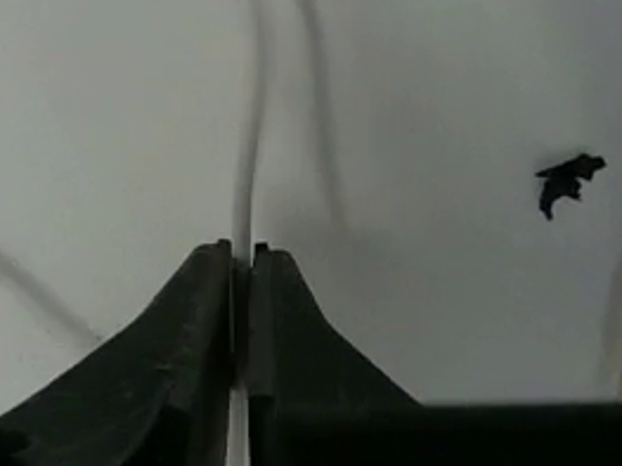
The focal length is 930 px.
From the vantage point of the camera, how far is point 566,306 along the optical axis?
0.17m

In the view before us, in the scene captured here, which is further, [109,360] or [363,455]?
[109,360]

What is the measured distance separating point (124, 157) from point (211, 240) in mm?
23

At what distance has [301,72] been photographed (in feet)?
0.52

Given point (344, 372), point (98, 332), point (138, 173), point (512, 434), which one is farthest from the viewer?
point (98, 332)

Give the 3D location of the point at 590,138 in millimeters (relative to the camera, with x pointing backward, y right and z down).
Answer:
(-156, 47, -16)

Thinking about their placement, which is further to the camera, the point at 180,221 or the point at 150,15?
the point at 180,221

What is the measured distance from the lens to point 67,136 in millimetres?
173

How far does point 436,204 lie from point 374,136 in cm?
1.7

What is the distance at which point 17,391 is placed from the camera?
0.699 ft

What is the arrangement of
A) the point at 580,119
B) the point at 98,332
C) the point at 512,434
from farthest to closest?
the point at 98,332 → the point at 580,119 → the point at 512,434

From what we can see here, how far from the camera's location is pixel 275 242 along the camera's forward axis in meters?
0.18

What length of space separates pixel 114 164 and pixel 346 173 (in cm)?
4.4

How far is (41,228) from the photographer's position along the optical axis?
0.609 ft

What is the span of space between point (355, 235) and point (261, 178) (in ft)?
0.07

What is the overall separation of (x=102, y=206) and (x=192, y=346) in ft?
0.25

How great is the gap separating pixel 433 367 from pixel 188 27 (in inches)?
3.29

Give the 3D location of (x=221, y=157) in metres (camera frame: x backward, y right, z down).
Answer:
(-0.169, -0.017, -0.014)

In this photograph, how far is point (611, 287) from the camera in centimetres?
17.1

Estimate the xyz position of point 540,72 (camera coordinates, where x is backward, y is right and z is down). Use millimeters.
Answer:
(-151, 37, -26)

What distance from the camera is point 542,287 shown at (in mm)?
174

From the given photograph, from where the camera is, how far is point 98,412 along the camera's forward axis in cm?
8.5

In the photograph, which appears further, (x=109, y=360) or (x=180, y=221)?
(x=180, y=221)
